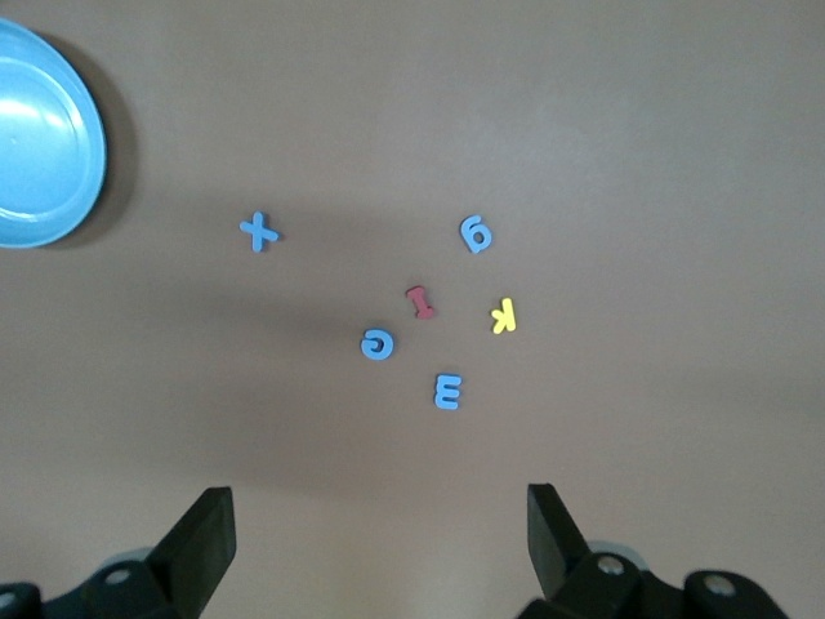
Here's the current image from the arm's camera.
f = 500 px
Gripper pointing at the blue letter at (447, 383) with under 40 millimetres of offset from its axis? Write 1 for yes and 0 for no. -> 0
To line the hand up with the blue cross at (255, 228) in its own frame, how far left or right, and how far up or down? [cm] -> 13.9 to the left, 10.2 up
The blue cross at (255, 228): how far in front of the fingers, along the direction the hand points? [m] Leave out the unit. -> 0.328
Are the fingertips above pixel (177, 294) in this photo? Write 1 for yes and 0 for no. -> 0
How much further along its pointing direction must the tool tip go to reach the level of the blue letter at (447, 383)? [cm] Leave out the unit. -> 34.0
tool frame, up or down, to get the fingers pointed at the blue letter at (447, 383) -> down
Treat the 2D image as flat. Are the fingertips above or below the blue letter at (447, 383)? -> below
